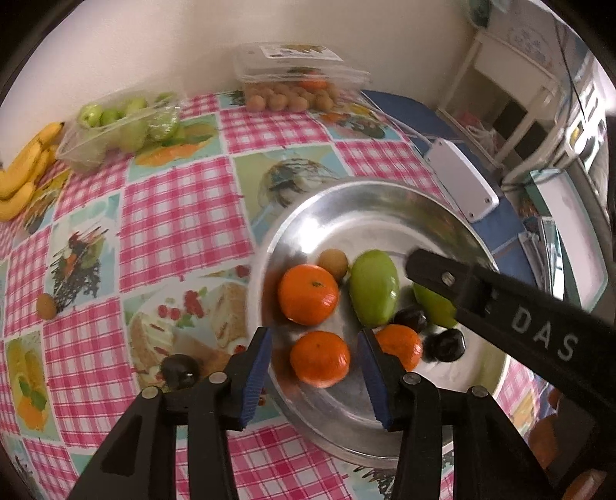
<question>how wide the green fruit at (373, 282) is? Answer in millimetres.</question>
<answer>35</answer>
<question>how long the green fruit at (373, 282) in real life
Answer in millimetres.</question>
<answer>53</answer>
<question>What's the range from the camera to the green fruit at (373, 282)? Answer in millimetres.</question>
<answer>155</answer>
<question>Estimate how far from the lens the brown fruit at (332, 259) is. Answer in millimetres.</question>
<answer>170</answer>
